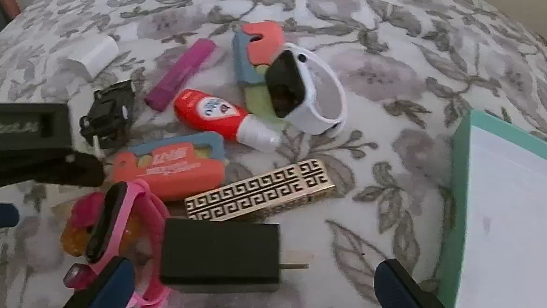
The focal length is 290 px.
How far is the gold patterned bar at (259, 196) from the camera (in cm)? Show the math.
Physical size: about 2.0 cm
Endpoints: (253, 176), (264, 211)
Apparent size = sqrt((264 - 253)^2 + (211 - 176)^2) = 37 px
Depth = focal length * physical size / apparent size = 290 * 2.0 / 37 = 15.7 cm
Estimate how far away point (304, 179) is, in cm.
15.2
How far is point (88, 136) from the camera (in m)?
0.176
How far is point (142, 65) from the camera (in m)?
0.240
